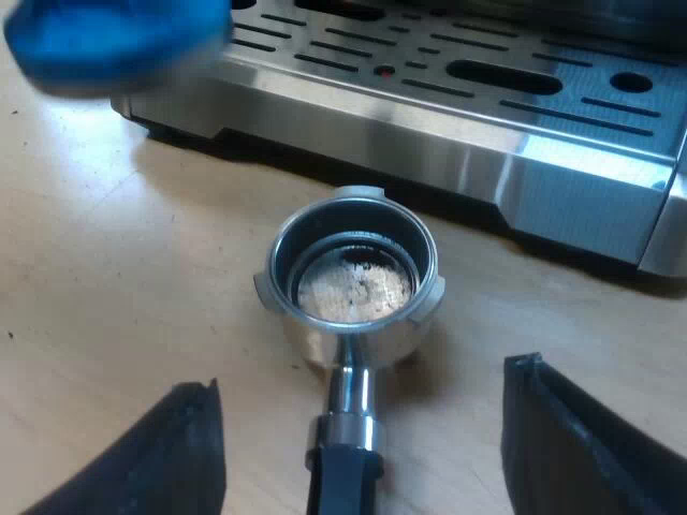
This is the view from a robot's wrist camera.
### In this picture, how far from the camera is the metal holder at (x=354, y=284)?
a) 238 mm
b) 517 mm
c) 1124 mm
a

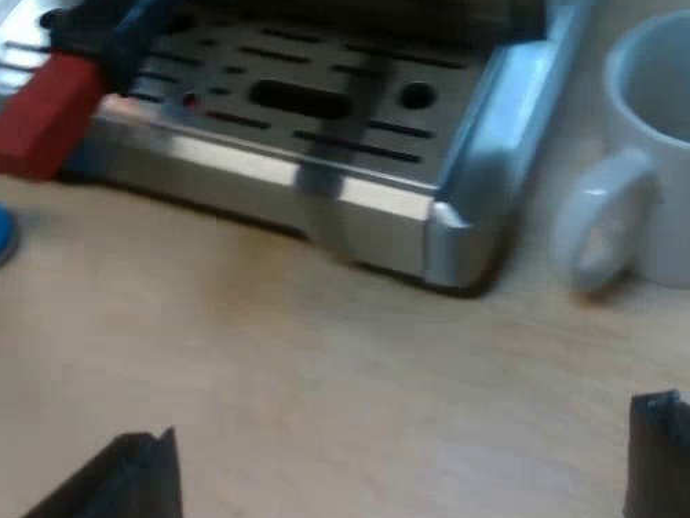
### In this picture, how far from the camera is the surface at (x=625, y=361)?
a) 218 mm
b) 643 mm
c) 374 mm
c

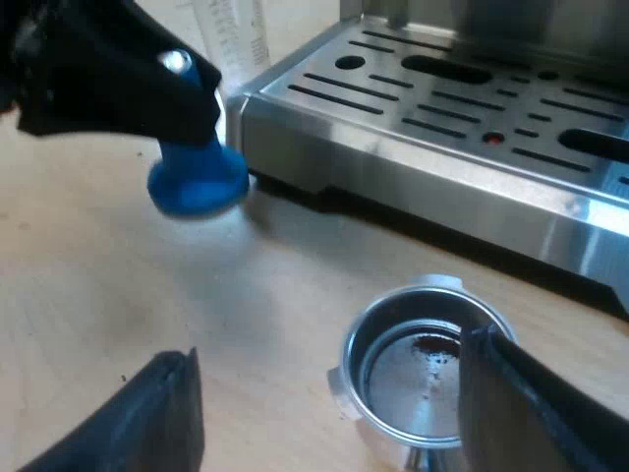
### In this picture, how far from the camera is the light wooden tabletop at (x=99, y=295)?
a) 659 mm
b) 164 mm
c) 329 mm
c

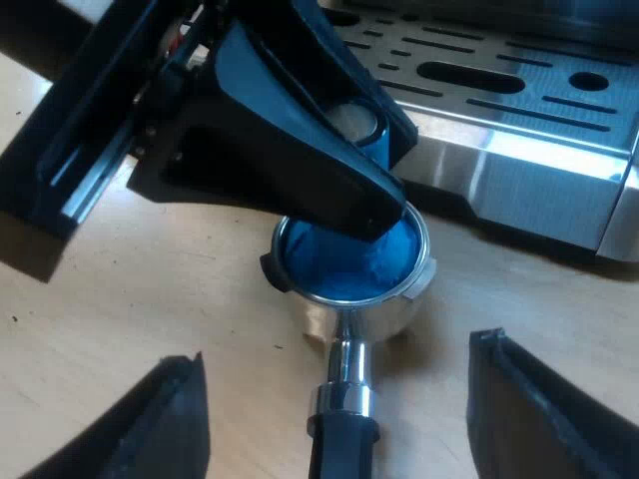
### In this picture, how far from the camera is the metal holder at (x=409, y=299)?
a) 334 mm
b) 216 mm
b

